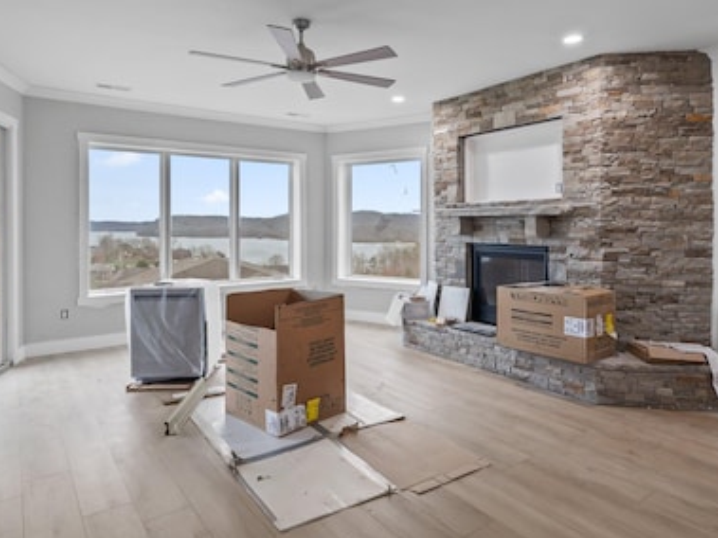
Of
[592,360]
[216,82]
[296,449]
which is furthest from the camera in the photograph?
[216,82]

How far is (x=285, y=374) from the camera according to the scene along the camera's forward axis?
3098mm

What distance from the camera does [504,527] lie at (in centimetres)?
223

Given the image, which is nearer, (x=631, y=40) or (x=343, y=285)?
(x=631, y=40)

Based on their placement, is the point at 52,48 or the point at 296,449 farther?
the point at 52,48

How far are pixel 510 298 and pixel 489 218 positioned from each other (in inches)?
45.2

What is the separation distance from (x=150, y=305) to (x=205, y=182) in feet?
7.80

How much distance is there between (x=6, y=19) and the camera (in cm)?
320

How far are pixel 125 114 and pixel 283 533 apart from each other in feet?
15.8

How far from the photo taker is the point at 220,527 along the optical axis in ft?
7.53

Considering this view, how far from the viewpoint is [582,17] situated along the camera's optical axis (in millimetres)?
2998

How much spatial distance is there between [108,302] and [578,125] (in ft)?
16.8

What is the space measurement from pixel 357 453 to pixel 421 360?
6.71 feet

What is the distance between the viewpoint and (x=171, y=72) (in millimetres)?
4264

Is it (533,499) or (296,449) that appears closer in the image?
(533,499)

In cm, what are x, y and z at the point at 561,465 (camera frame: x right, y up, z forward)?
(116, -109, 276)

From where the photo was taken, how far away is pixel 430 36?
3360 millimetres

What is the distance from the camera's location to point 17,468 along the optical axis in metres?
2.90

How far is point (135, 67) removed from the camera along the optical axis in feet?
13.6

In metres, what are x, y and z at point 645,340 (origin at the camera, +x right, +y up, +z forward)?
(2.35, -0.56, 3.84)

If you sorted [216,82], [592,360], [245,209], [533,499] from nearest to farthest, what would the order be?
1. [533,499]
2. [592,360]
3. [216,82]
4. [245,209]

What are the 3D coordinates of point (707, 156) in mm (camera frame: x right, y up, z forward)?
(2822, 916, 3626)

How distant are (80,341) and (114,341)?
0.33 m
